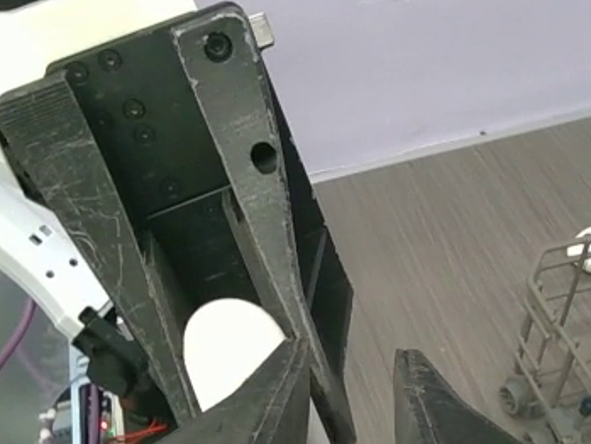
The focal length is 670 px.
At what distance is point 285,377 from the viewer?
0.119m

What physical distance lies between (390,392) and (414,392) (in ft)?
1.612

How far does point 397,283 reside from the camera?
2.186 feet

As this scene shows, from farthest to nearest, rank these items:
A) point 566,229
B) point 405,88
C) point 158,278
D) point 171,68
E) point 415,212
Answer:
point 405,88, point 415,212, point 566,229, point 171,68, point 158,278

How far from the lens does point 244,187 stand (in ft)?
0.610

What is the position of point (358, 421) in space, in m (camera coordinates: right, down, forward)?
(0.055, 0.173, 0.563)

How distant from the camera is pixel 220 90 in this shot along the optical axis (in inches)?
7.45

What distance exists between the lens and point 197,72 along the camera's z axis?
7.45 inches

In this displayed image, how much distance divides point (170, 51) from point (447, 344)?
473mm

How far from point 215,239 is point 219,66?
5.8 cm

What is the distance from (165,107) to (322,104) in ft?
2.044

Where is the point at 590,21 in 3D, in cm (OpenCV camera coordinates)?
(36.4, -24.8, 81.1)

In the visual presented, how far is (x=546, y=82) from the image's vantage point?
86.0cm

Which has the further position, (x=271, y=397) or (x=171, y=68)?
(x=171, y=68)

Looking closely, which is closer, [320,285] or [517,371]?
[320,285]

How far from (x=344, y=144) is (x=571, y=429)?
49.9 centimetres

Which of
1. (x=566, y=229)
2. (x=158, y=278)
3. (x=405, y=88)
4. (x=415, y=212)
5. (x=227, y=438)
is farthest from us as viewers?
(x=405, y=88)

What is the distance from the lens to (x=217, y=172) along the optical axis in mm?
214

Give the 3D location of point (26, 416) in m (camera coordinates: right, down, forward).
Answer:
(-0.244, 0.177, 0.613)

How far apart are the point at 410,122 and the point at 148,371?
0.509 metres

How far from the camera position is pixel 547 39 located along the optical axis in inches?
32.17

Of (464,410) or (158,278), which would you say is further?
(158,278)

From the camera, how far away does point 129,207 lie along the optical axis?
19.6 cm
